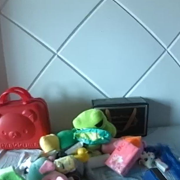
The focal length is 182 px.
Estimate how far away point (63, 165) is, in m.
0.610
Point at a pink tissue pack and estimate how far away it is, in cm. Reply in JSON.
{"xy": [123, 156], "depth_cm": 61.6}
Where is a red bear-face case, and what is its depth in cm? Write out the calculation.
Location: (17, 122)
Opposite edges: (13, 86), (22, 149)
Apparent size = sqrt((22 - 13)^2 + (149 - 86)^2) = 64 px
True size: about 30.2 cm
Depth = focal length * true size / apparent size = 182 * 30.2 / 64 = 85.9 cm
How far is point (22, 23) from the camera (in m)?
0.866
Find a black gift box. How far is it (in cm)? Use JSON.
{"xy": [121, 115], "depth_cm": 85.1}
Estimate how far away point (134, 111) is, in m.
0.835
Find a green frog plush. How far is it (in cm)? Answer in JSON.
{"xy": [93, 122], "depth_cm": 71.2}
